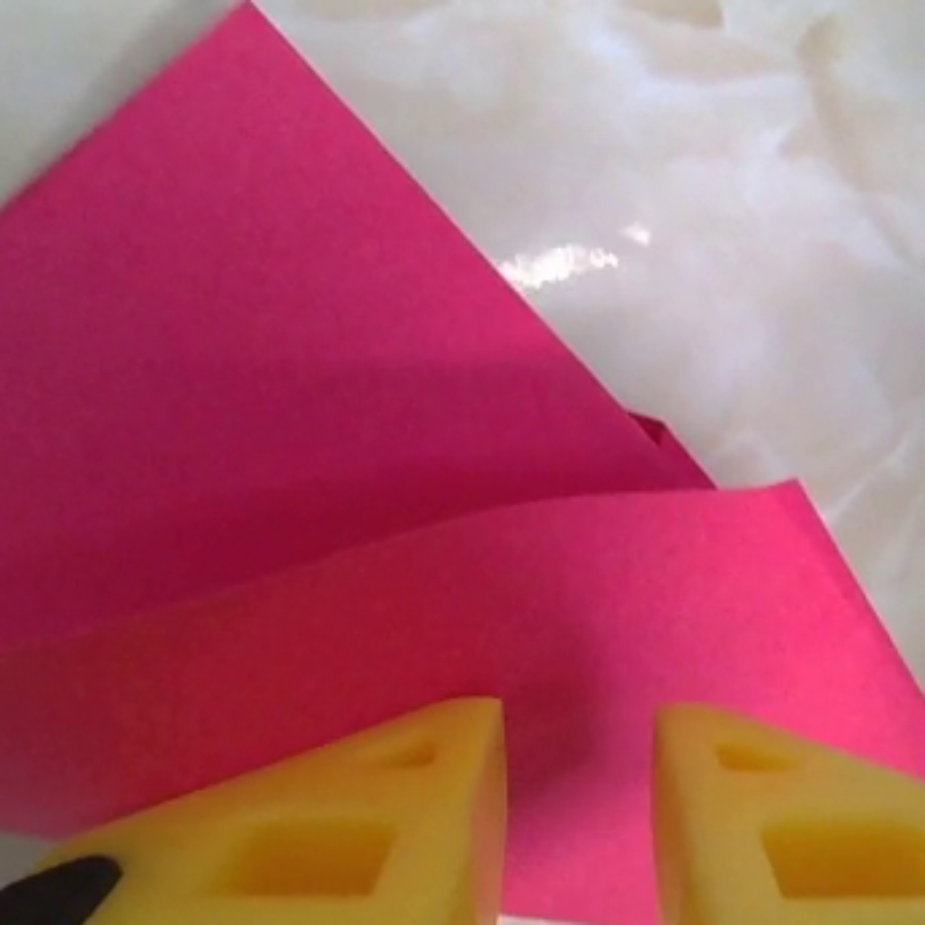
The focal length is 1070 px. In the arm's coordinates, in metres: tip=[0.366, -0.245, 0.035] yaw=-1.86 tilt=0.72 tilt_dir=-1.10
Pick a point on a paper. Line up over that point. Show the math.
Paper: pixel (209, 475)
Where the gripper would land: (529, 724)
Offset right in the image ≈ -0.028 m
Offset up in the image ≈ 0.025 m
Image right, in the arm's axes = (cos(yaw), sin(yaw)) = (cos(-1.86), sin(-1.86)) = (-0.285, -0.958)
Image up, in the arm's axes = (-sin(yaw), cos(yaw)) = (0.958, -0.285)
Move = offset right × image right + offset up × image up = -0.028 × (-0.285, -0.958) + 0.025 × (0.958, -0.285) = (0.032, 0.020) m
New position = tip + move = (0.366, -0.245) + (0.032, 0.020) = (0.398, -0.225) m
Distance to move = √(0.032² + 0.020²) = 0.038 m
Already lined up (within 0.02 m)? 0.038 ≥ 0.02, so no
